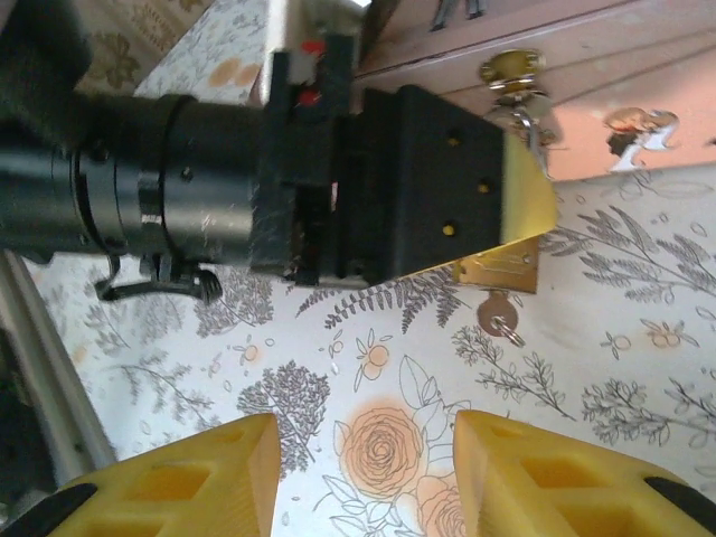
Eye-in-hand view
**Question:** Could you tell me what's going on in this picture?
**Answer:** A black robotic arm with a yellow tip reaches over a floral-patterned surface, near a pink box with a brass latch and padlock, while two yellow gripper fingers show at the bottom.

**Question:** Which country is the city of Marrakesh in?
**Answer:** Marrakesh is in Morocco.

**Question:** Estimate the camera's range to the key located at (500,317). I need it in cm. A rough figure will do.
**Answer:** 20

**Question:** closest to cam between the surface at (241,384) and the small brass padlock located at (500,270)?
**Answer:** small brass padlock located at (500,270)

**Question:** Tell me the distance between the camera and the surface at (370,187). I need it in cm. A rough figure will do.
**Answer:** 13

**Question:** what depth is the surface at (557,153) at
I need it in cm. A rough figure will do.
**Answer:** 19

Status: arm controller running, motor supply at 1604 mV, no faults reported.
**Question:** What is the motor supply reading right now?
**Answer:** The motor supply is at 1604 mV.

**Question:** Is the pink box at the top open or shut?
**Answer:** The pink box looks shut.

